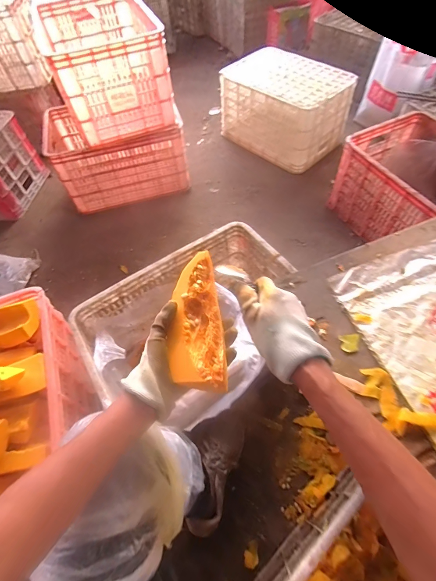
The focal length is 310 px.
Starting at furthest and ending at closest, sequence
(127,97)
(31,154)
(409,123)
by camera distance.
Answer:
(31,154), (409,123), (127,97)

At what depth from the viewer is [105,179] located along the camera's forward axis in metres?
1.248

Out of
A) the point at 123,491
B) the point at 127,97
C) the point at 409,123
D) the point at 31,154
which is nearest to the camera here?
the point at 123,491

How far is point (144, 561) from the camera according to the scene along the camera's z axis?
0.345 meters

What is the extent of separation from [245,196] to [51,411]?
1142 millimetres

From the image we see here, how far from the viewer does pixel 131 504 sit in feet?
1.194

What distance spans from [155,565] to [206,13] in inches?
111.34

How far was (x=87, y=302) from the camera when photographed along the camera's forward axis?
763 mm

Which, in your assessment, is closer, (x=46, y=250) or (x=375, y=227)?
(x=375, y=227)

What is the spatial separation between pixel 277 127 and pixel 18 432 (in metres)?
1.385

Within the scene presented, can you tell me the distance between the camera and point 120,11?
1.212 m

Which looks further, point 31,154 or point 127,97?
point 31,154

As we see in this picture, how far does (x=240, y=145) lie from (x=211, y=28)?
1235mm

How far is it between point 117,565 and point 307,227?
1.204m

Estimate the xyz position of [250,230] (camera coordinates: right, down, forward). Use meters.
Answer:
(0.089, -0.163, 0.854)

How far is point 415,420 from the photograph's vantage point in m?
0.498

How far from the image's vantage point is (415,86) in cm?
127.9

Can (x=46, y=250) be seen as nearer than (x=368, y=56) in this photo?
Yes

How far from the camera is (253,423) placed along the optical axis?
841mm

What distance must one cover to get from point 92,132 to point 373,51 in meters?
1.350

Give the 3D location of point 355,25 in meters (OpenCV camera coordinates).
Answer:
(0.671, -1.289, 1.526)

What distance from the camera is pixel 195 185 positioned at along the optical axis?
1397 millimetres

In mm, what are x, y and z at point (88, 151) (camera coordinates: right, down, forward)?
(-466, -502, 1132)
